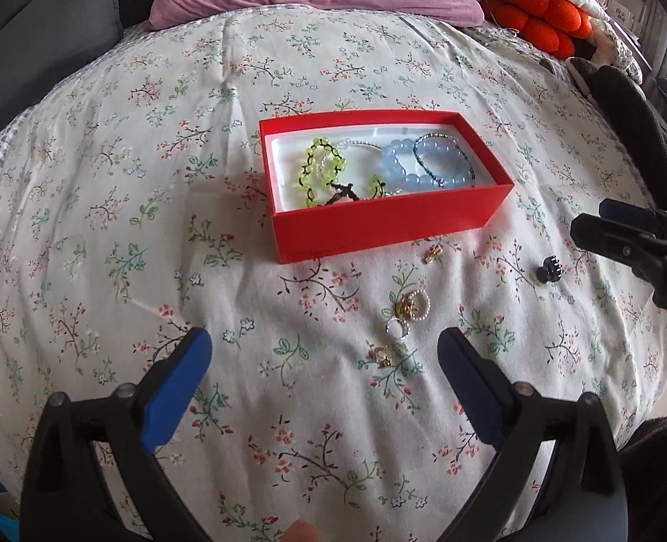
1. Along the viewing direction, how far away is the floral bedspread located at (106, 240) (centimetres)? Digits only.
18.4
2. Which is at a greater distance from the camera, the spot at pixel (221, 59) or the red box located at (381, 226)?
spot at pixel (221, 59)
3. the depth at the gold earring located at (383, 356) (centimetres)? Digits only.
17.6
